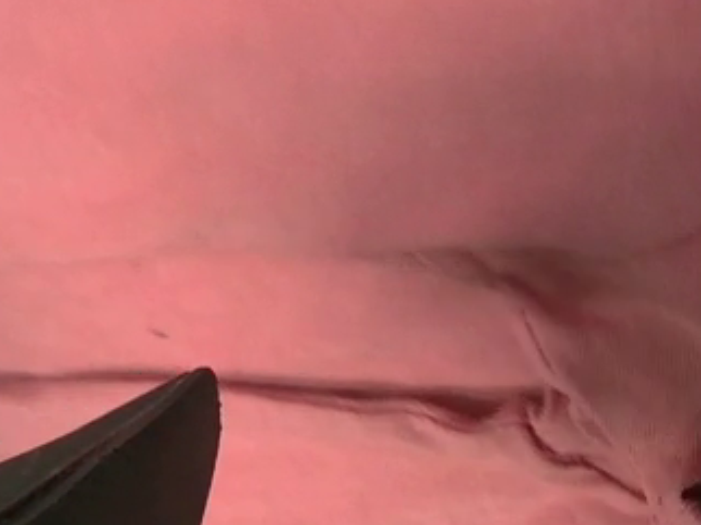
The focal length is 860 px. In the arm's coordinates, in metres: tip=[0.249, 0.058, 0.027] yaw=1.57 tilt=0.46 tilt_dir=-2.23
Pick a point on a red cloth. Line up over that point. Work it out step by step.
Red cloth: at (462, 96)
Where the gripper would land: (503, 320)
Error right in the picture ≈ -0.007 m
Error up in the picture ≈ 0.045 m
Picture right, in the arm's axes = (cos(yaw), sin(yaw)) = (cos(1.57), sin(1.57)) = (0.001, 1.000)
Picture up, in the arm's axes = (-sin(yaw), cos(yaw)) = (-1.000, 0.001)
Move = error right × picture right + error up × picture up = -0.007 × (0.001, 1.000) + 0.045 × (-1.000, 0.001) = (-0.045, -0.007) m
Target = tip + move = (0.249, 0.058) + (-0.045, -0.007) = (0.204, 0.051) m
Distance to move = √((-0.045)² + (-0.007)²) = 0.046 m
Lined up to begin with (within 0.02 m)? 0.046 ≥ 0.02, so no
